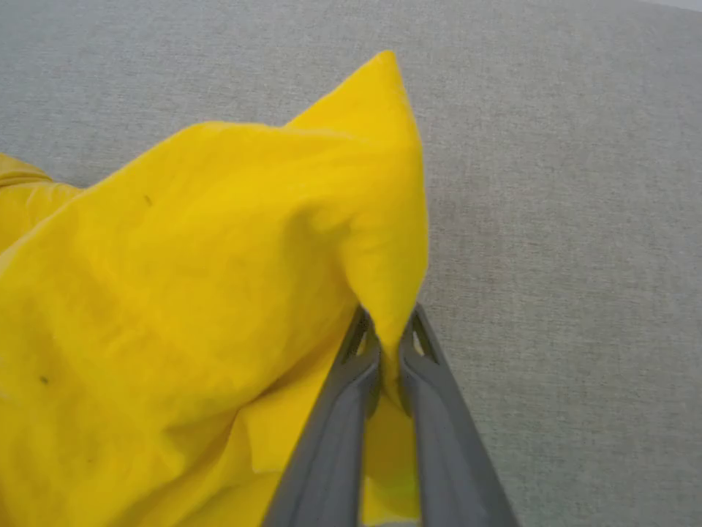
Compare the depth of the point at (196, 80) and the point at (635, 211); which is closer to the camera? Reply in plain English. The point at (635, 211) sits closer.
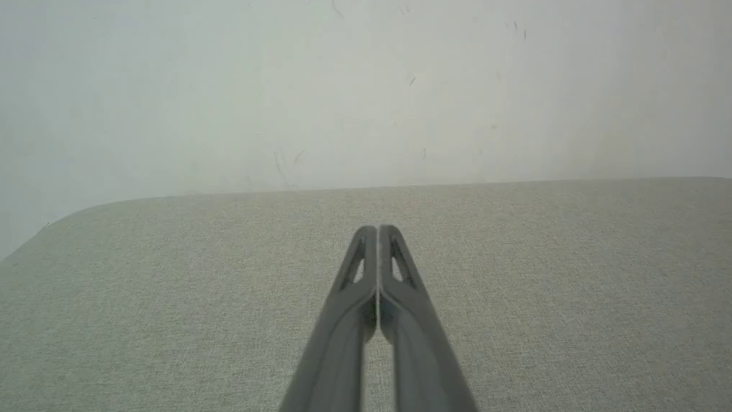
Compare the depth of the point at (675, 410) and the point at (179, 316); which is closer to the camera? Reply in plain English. The point at (675, 410) sits closer.
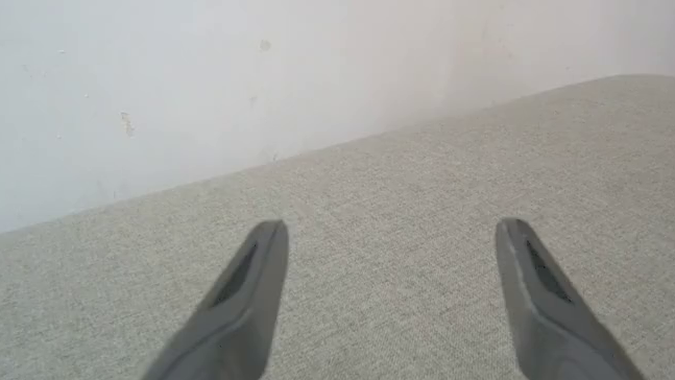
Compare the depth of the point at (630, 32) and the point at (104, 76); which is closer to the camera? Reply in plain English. The point at (104, 76) sits closer.
